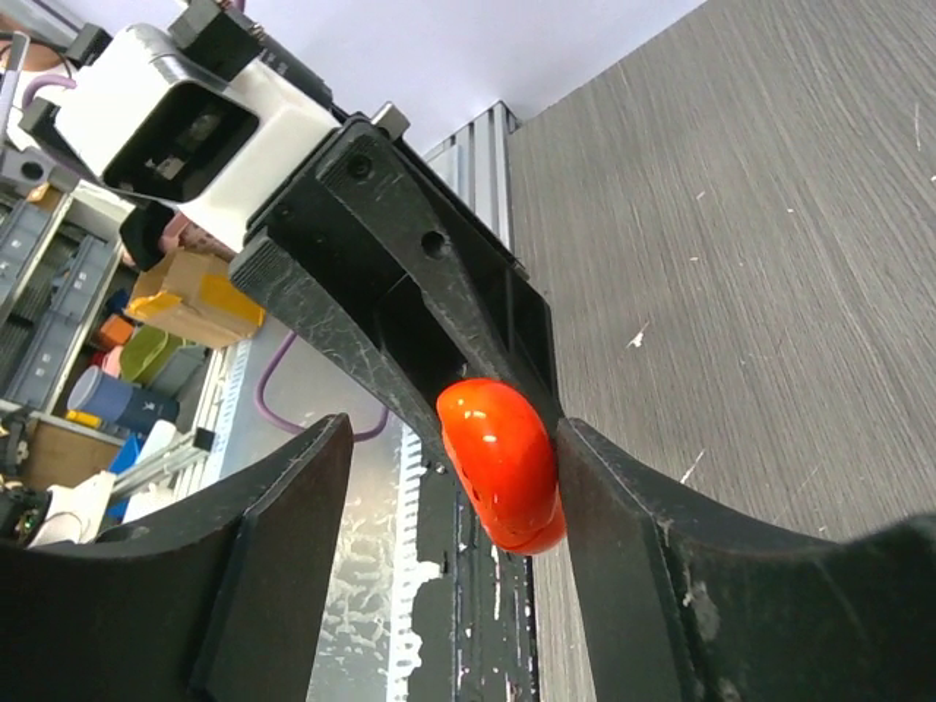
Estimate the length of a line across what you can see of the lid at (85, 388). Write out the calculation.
Physical size ≈ 22.9 cm
Edges: (72, 408), (99, 368)
Size in the image = √((99 − 72)² + (408 − 368)²) = 48 px
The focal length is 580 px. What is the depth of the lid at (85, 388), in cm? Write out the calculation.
Distance from the camera = focal length × physical size ÷ size in the image = 580 × 22.9 ÷ 48 = 276.7 cm
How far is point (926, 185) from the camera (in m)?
0.32
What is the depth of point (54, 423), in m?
2.96
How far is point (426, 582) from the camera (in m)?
0.43
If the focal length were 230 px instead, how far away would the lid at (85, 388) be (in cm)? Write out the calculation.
Distance from the camera = focal length × physical size ÷ size in the image = 230 × 22.9 ÷ 48 = 109.7 cm
